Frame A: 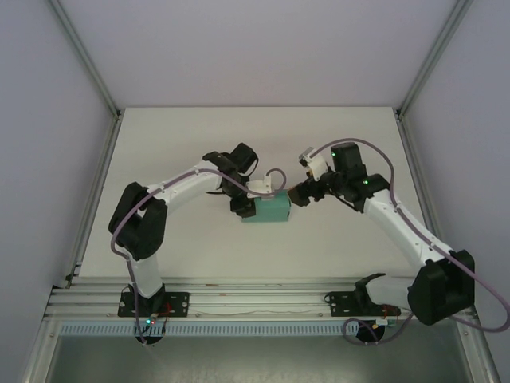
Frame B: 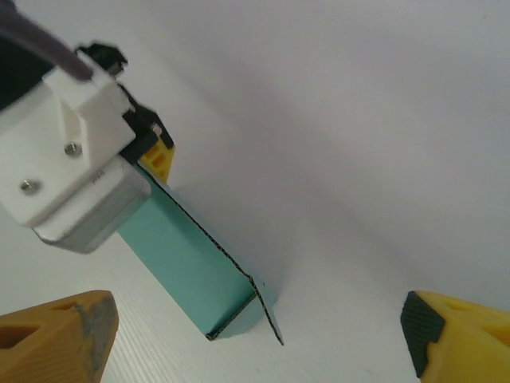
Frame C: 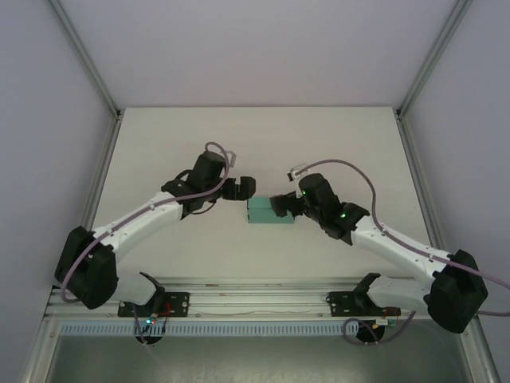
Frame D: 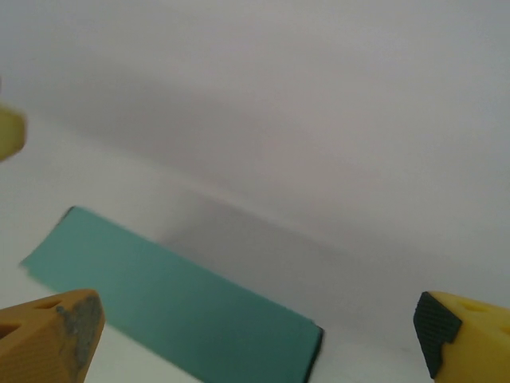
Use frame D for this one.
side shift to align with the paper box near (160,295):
left: 4.8 centimetres
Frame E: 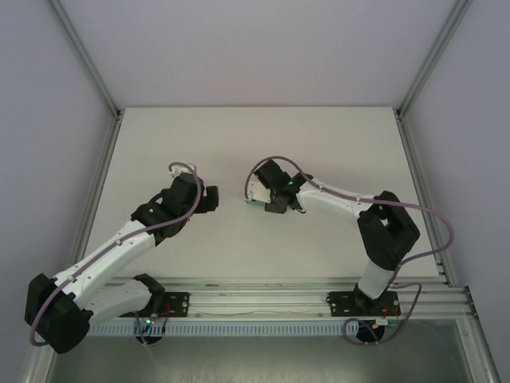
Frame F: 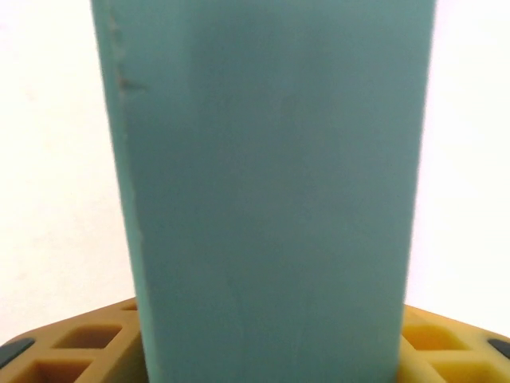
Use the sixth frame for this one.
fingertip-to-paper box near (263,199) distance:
5.9 centimetres
